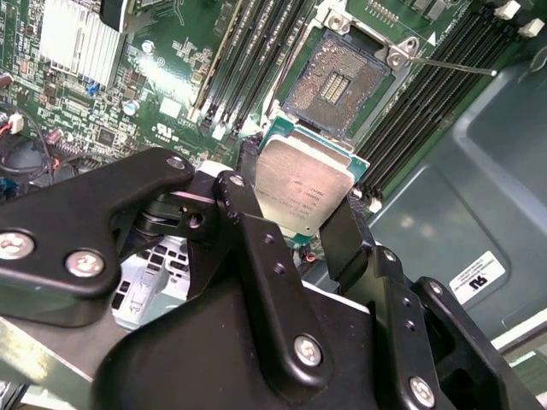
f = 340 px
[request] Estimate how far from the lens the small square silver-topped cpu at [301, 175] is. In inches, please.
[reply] 5.7 inches
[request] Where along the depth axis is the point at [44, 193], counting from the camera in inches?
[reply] 2.8 inches
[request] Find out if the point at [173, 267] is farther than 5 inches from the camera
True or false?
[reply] True
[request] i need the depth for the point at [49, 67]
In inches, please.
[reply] 8.9 inches
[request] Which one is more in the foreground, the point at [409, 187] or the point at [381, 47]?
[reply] The point at [381, 47]
